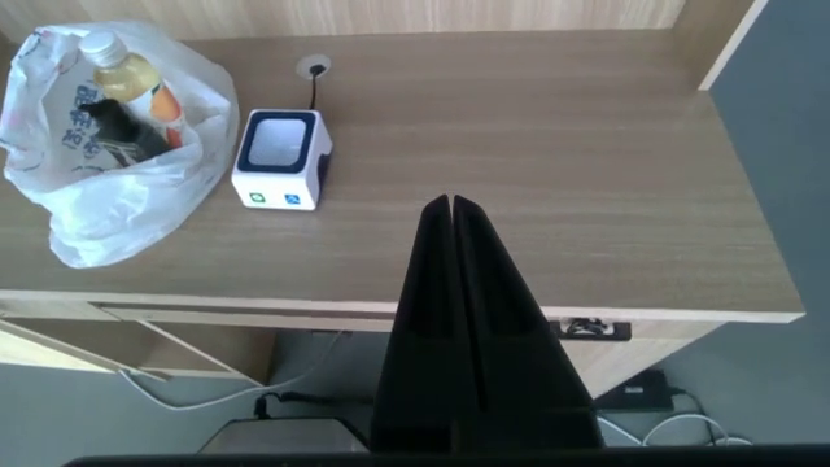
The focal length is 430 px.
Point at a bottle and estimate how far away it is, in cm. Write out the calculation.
Position in the image: (127, 78)
Edge pixels: (123, 103), (152, 66)
Apparent size = √((152 − 123)² + (103 − 66)²) = 47 px
Real size ≈ 5.3 cm
Distance = focal length × real size ÷ apparent size = 430 × 5.3 ÷ 47 = 48.5 cm
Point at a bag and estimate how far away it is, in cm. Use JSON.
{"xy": [117, 206], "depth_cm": 46.3}
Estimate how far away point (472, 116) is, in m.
0.600
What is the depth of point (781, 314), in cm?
44.8
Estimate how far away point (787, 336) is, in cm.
116.4
